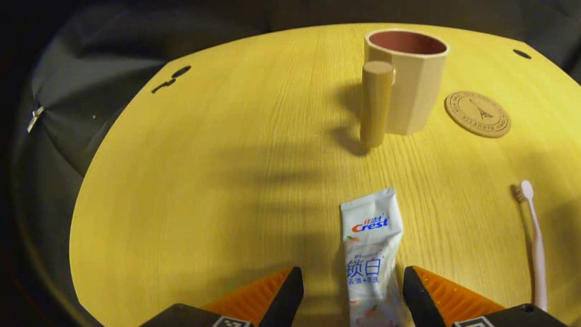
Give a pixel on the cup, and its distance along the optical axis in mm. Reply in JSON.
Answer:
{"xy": [413, 83], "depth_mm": 161}

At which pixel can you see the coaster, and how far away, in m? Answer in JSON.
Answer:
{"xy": [478, 114], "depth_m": 0.203}

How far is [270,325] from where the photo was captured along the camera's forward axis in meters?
0.081

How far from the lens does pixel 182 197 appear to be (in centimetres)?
24.0

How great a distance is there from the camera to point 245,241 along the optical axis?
0.189 m

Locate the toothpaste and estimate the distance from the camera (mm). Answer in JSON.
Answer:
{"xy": [371, 280], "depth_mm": 124}

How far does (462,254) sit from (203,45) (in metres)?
0.712

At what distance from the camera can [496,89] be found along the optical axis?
0.224m

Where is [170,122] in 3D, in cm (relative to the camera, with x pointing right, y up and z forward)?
(-20.6, 7.6, 34.3)

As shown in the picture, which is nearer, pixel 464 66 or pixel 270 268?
pixel 270 268

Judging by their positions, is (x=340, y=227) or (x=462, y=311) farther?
(x=340, y=227)

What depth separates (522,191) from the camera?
0.423ft

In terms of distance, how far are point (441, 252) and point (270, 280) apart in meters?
0.130

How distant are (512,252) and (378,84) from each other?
0.646ft

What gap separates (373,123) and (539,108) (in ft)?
1.023

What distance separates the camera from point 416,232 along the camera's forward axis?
0.503 ft

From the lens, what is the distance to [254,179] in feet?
0.746

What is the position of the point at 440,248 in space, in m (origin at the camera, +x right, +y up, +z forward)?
(0.112, -0.077, 0.139)

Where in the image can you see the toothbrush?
(538, 265)

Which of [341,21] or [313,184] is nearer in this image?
[313,184]

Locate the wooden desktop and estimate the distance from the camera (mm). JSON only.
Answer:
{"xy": [198, 194], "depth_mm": 236}

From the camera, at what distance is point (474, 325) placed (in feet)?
0.145
